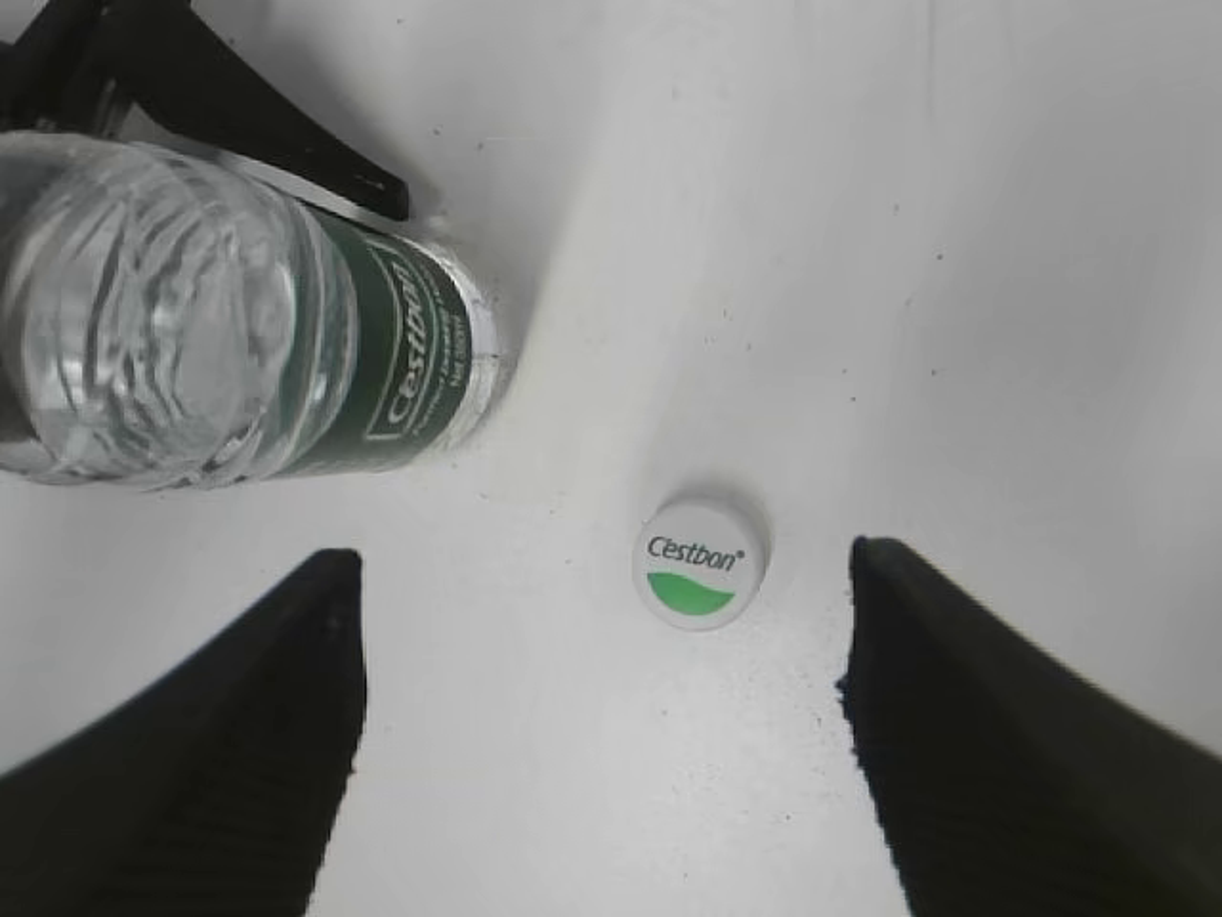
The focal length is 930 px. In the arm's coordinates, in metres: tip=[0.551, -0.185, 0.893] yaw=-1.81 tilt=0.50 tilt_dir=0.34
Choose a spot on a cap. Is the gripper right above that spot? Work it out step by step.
Cap: at (705, 558)
Spot straight below the gripper: (728, 520)
Offset right in the image ≈ -0.006 m
Offset up in the image ≈ -0.009 m
Image right, in the arm's axes = (cos(yaw), sin(yaw)) = (cos(-1.81), sin(-1.81)) = (-0.237, -0.972)
Image up, in the arm's axes = (-sin(yaw), cos(yaw)) = (0.972, -0.237)
Move = offset right × image right + offset up × image up = -0.006 × (-0.237, -0.972) + (-0.009) × (0.972, -0.237) = (-0.007, 0.008) m
Target = tip + move = (0.551, -0.185) + (-0.007, 0.008) = (0.544, -0.177) m
Distance to move = √((-0.007)² + 0.008²) = 0.011 m
Lined up (within 0.02 m)? 0.011 < 0.02, so yes
